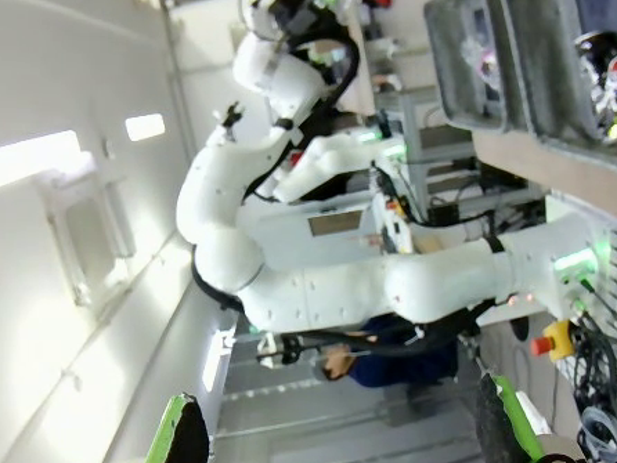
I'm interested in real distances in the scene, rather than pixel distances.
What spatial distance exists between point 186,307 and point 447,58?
12.313 ft

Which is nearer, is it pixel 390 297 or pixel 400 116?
pixel 390 297

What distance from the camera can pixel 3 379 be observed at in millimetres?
1849

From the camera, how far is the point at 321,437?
393.8cm

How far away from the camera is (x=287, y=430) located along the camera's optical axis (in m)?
4.025

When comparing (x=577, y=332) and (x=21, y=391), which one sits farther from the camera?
(x=21, y=391)

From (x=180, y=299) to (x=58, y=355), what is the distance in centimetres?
189.2

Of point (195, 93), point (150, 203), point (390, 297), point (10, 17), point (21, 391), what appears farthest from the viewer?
point (195, 93)

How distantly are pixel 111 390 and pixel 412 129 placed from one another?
2.199 meters

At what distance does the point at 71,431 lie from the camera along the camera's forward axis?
222.2 cm

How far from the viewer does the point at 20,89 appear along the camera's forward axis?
7.864ft

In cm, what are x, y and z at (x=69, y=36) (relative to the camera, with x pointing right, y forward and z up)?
(-161.9, 302.0, 134.4)

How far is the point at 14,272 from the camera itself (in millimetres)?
2129

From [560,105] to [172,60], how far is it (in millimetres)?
5384

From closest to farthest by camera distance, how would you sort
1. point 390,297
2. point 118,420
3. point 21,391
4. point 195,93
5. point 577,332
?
point 390,297
point 577,332
point 21,391
point 118,420
point 195,93

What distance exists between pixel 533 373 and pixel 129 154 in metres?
3.410

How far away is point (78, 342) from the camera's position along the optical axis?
99.59 inches

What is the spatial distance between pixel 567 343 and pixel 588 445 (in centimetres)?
22.1

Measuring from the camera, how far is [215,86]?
5.400m

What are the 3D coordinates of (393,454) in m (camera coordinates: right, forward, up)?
(0.670, 3.708, -1.757)

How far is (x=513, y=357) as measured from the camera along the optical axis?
355.3 cm

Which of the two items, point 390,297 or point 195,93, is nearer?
point 390,297

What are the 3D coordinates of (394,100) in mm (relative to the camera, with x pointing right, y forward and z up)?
(425, 2445, 657)
